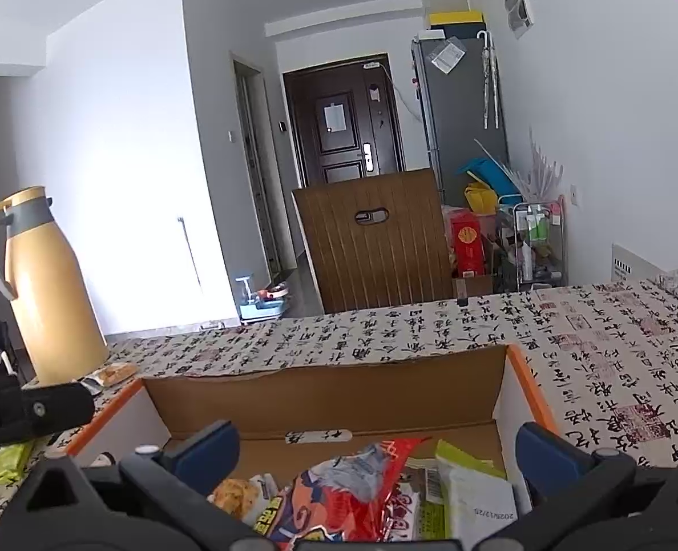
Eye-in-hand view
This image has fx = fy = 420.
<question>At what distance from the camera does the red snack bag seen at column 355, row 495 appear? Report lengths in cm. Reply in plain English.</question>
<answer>Looking through the camera, the red snack bag seen at column 355, row 495 is about 21.1 centimetres away.</answer>
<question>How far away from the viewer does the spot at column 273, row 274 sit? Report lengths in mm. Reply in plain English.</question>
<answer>The spot at column 273, row 274 appears at a camera distance of 3767 millimetres.</answer>
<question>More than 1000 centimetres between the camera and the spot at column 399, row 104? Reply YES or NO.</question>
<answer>NO</answer>
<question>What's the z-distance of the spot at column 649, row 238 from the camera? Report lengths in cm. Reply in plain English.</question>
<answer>The spot at column 649, row 238 lies at roughly 104.0 centimetres from the camera.</answer>
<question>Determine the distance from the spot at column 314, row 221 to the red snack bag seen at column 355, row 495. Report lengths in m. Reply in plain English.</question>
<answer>Between the spot at column 314, row 221 and the red snack bag seen at column 355, row 495, the distance is 0.963 metres.</answer>
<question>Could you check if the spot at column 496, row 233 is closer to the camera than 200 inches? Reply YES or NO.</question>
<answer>YES</answer>
